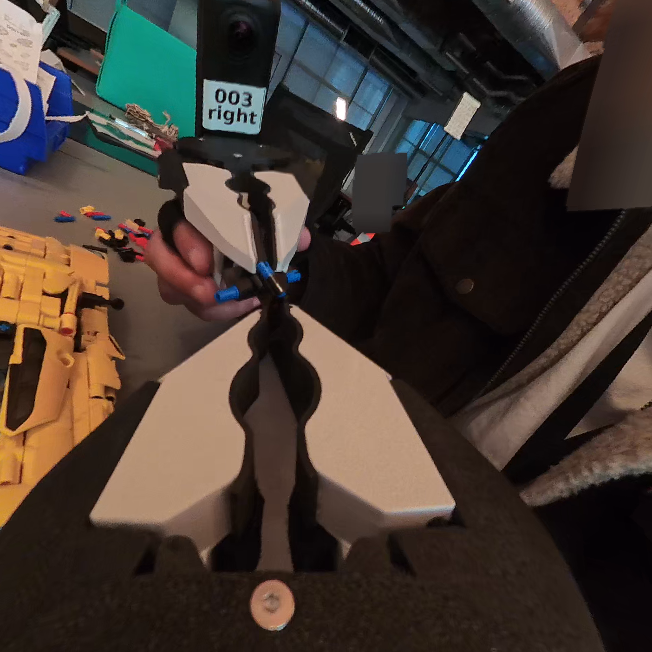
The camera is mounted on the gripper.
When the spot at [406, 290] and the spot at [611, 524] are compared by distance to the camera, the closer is the spot at [611, 524].
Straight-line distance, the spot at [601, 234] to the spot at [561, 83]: 5.0 inches.
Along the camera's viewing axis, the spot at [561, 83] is 13.1 inches out.
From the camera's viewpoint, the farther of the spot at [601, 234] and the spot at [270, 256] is the spot at [601, 234].
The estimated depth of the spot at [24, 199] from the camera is 14.4 inches.
